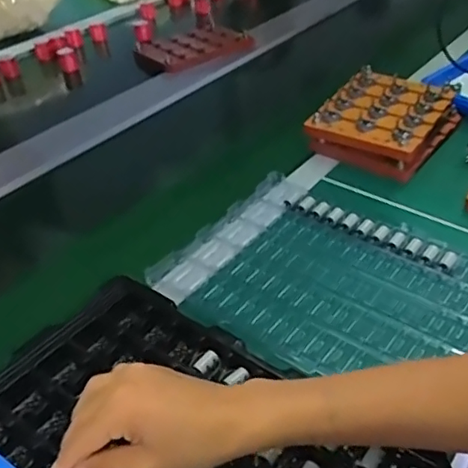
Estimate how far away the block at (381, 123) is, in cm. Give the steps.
Edges: (304, 130), (460, 115)
True span ≈ 21.8 cm
Span in pixels = sqrt((460 - 304)^2 + (130 - 115)^2) = 157 px
Focal length ≈ 580 px
Depth = focal length * true span / span in pixels = 580 * 21.8 / 157 = 80.5 cm
